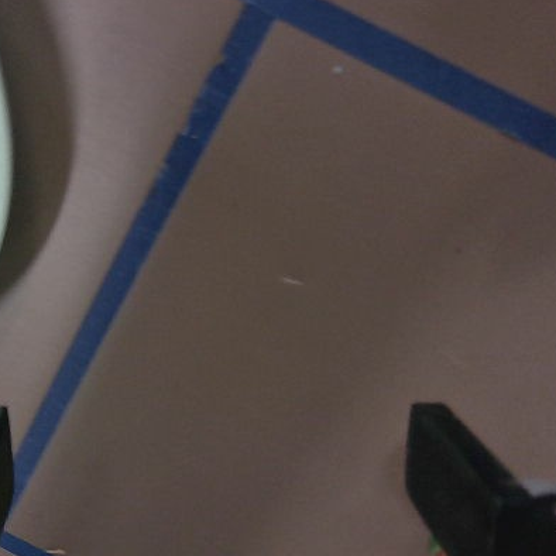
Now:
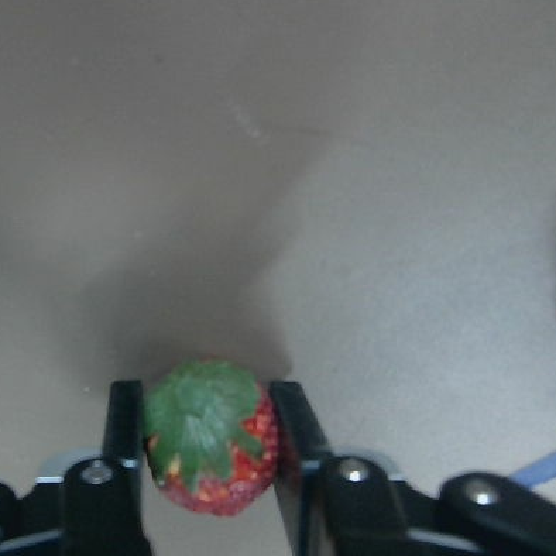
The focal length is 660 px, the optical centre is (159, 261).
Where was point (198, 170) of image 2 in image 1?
[287, 325]
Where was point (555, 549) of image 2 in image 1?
on the gripper
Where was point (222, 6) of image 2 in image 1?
[280, 247]
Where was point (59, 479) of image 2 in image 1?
on the gripper
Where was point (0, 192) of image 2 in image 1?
[186, 356]
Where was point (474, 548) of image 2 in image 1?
on the gripper
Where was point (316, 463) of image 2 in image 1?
on the gripper
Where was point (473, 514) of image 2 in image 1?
on the gripper
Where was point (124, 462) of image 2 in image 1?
on the gripper
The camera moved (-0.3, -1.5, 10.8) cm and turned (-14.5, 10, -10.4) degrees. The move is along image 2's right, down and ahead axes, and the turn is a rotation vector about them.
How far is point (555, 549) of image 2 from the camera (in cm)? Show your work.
Match in image 1: it moves with the camera, so can't triangulate
Depth ≈ 9.0 cm
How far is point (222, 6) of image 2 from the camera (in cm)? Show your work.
Match in image 1: (280, 247)
Lens distortion: small
Corrected for the turn = (280, 247) rotated by (14.5, -10, 10.4) degrees = (182, 90)
Shift in y = 90 - 6 = 84 px
Pixels from centre = 90 - 261 = -171 px
Depth = (focal length × move down - pixels from centre × move ahead) / shift = (660 × (-1.5) - (-171) × 10.8) / 84 = (-990 - (-1846.8)) / 84 = 856.8 / 84 = 10.2 cm
